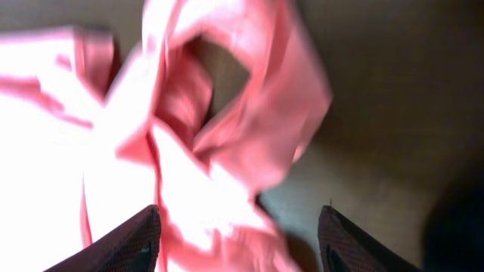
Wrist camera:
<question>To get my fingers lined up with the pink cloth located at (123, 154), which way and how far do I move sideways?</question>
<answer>7.6 centimetres left</answer>
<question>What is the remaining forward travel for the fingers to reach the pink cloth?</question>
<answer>6.7 centimetres</answer>
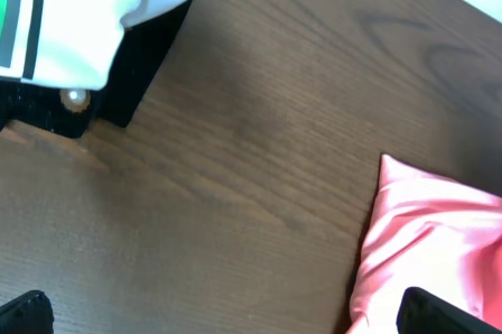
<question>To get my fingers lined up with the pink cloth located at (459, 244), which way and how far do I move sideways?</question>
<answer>25.5 centimetres right</answer>
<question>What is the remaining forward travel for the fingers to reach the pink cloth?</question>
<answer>24.0 centimetres</answer>
